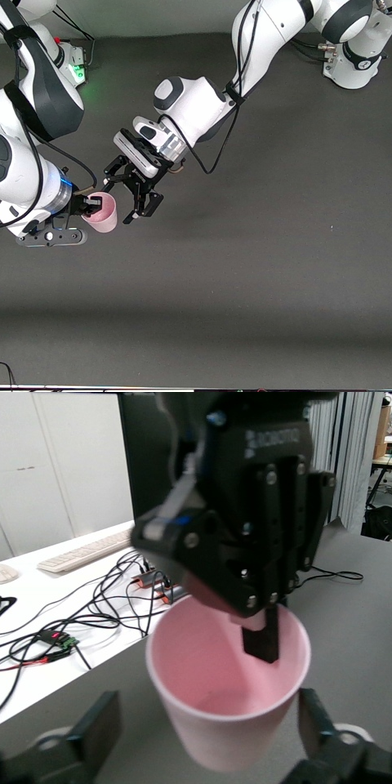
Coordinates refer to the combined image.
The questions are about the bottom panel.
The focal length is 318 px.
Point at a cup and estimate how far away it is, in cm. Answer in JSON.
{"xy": [228, 698], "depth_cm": 22.7}
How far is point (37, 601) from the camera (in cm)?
80.7
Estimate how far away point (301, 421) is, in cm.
14.5
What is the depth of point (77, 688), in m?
0.544
